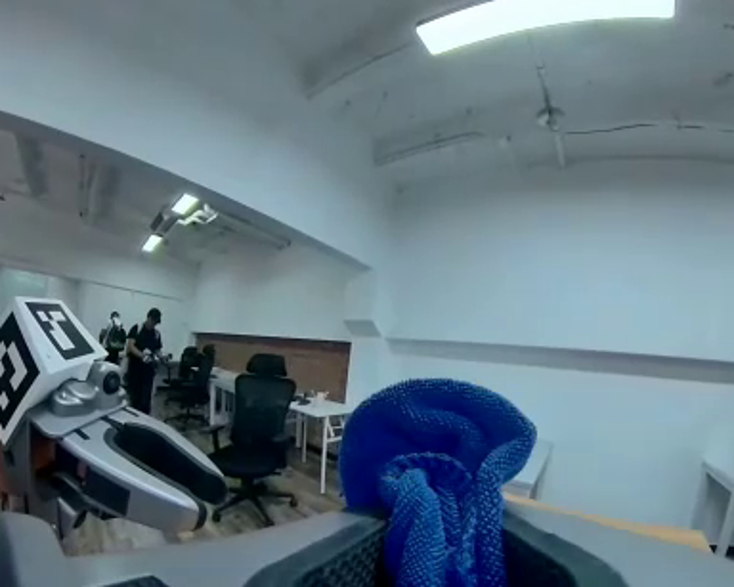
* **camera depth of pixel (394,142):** 293 centimetres
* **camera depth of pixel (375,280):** 300 centimetres
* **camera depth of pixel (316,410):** 276 centimetres
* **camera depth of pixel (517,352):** 213 centimetres
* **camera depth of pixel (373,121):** 276 centimetres
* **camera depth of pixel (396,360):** 291 centimetres
